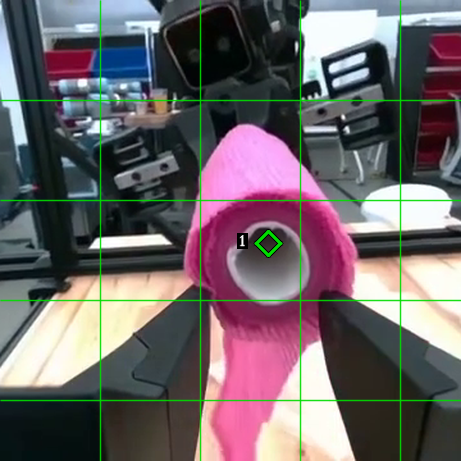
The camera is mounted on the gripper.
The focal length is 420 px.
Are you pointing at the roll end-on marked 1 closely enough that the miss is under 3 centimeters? yes
